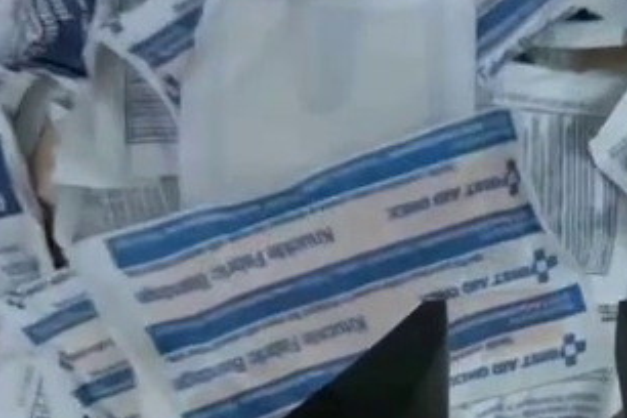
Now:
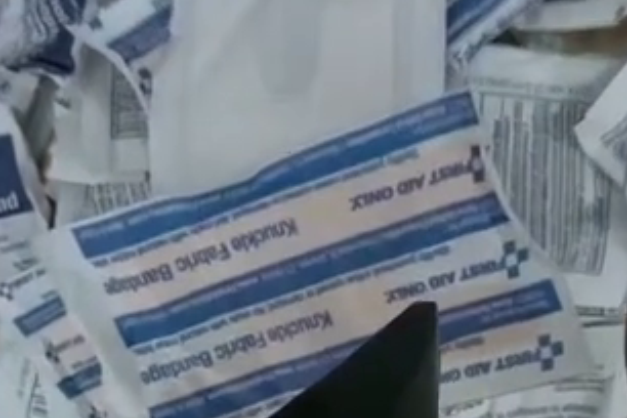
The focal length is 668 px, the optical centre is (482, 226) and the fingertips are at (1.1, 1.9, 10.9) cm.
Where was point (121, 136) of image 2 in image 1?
[136, 141]
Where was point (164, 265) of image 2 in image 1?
[201, 274]
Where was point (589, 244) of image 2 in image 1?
[599, 248]
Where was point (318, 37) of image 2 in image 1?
[353, 51]
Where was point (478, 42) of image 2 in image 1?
[500, 59]
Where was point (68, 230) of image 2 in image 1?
[100, 240]
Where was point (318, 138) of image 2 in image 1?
[358, 150]
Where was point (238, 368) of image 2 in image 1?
[273, 372]
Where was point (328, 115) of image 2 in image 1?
[364, 128]
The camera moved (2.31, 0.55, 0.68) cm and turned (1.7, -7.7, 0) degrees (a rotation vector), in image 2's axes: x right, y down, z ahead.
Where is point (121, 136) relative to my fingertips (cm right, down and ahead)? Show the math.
Same point in image 1: (136, 141)
Lens distortion: small
Corrected for the turn = (136, 141) rotated by (-1.7, 7.7, 0) degrees = (244, 165)
Disparity in x = 244 - 121 = 123 px
Pixels from centre = 244 - 482 = -238 px
Depth = (focal length * move right - pixels from centre * move ahead) / disparity = (668 * 2.31 - (-238) * 0.68) / 123 = (1543.08 - (-161.84)) / 123 = 1704.92 / 123 = 13.9 cm
Right of the camera = (x - centre x) * depth / focal length = (121 - 482) * 13.9 / 668 = -7.5 cm
Down from the camera = (y - centre y) * depth / focal length = (136 - 226) * 13.9 / 668 = -1.9 cm
From the fingertips = (right, down, depth) - fingertips = (-7.5, -1.9, 13.9) - (1.1, 1.9, 10.9) = (-8.6, -3.8, 3.0) cm
Between the fingers? no
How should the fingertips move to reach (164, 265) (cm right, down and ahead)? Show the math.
Same point in image 1: (201, 274)
Lens distortion: small
Corrected for the turn = (201, 274) rotated by (-1.7, 7.7, 0) degrees = (301, 291)
Disparity in x = 301 - 164 = 137 px
Pixels from centre = 301 - 482 = -181 px
Depth = (focal length * move right - pixels from centre * move ahead) / disparity = (668 * 2.31 - (-181) * 0.68) / 137 = (1543.08 - (-123.08)) / 137 = 1666.16 / 137 = 12.2 cm
Right of the camera = (x - centre x) * depth / focal length = (164 - 482) * 12.2 / 668 = -5.8 cm
Down from the camera = (y - centre y) * depth / focal length = (265 - 226) * 12.2 / 668 = 0.7 cm
From the fingertips = (right, down, depth) - fingertips = (-5.8, 0.7, 12.2) - (1.1, 1.9, 10.9) = (-6.9, -1.2, 1.3) cm
Between the fingers? no
